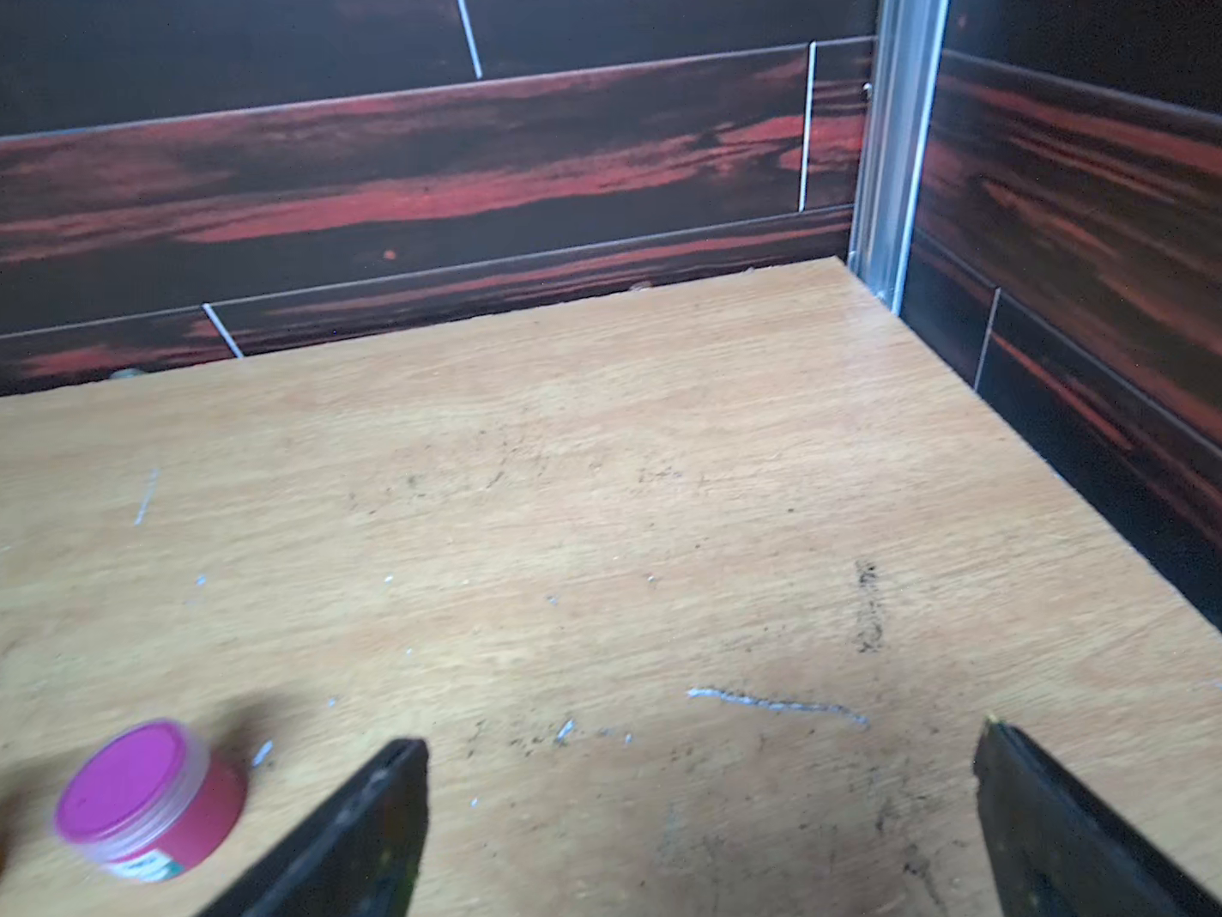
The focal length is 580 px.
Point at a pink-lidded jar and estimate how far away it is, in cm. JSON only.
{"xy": [150, 806], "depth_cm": 16.7}
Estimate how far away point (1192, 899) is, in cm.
6.2
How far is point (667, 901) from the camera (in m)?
0.168
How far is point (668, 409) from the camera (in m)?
0.347
